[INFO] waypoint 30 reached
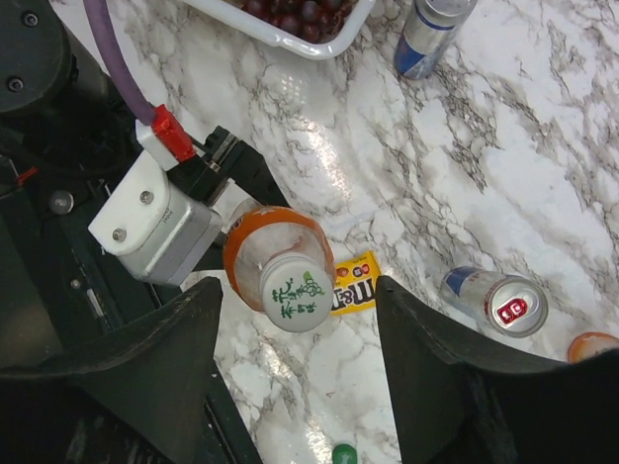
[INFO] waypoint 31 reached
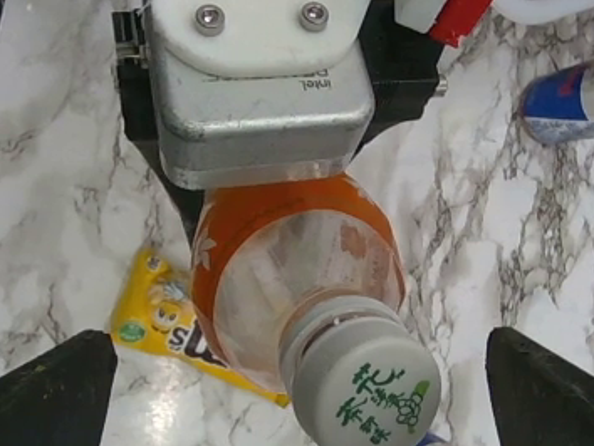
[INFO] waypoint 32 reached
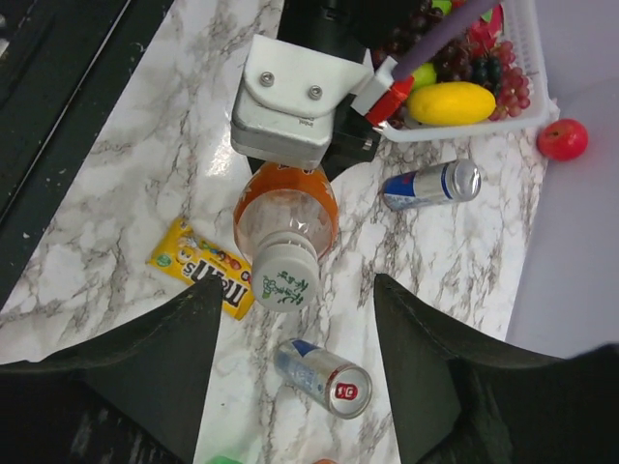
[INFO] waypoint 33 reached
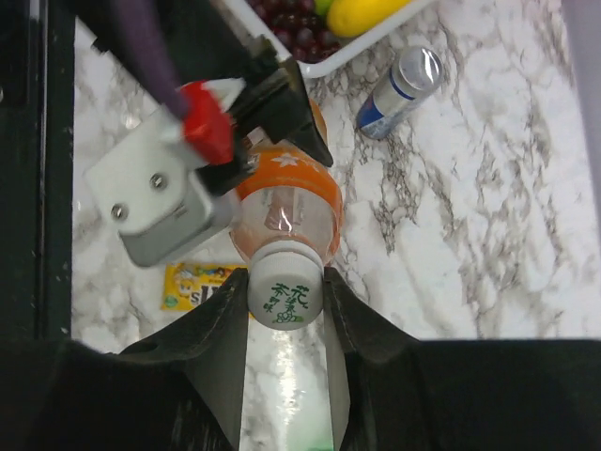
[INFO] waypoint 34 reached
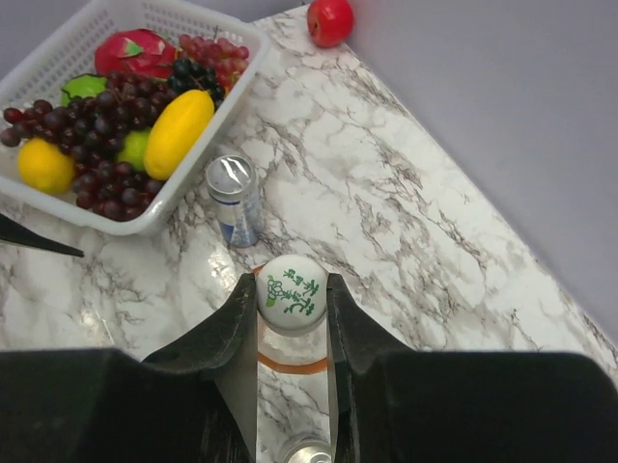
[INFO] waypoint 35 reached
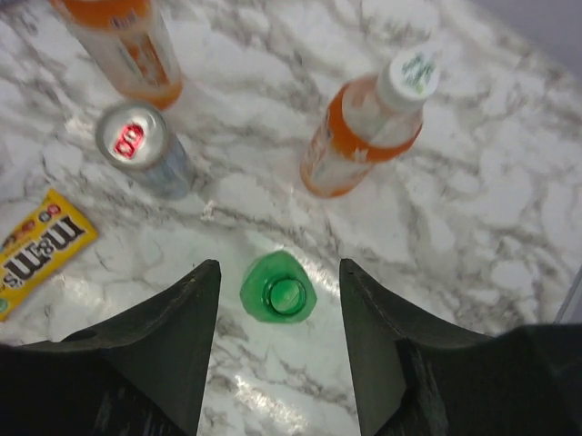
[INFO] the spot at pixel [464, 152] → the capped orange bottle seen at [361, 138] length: 10.2 inches
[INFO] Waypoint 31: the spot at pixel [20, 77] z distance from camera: 15.4 inches
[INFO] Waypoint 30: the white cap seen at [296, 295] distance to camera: 5.6 inches
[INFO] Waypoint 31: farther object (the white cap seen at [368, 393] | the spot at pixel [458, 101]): the spot at pixel [458, 101]
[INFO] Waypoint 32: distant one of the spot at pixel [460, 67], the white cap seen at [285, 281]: the spot at pixel [460, 67]
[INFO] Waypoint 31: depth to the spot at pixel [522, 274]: 19.4 inches
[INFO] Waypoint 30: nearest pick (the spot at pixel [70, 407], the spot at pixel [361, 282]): the spot at pixel [70, 407]
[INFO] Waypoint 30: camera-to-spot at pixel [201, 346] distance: 4.7 inches
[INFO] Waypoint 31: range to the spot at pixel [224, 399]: 16.8 inches
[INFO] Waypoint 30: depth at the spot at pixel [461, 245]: 18.1 inches
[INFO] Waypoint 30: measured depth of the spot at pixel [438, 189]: 18.1 inches
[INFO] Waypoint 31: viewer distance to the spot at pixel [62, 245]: 15.7 inches
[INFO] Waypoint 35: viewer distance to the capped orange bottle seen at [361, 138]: 9.1 inches
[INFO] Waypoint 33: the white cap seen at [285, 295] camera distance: 5.4 inches
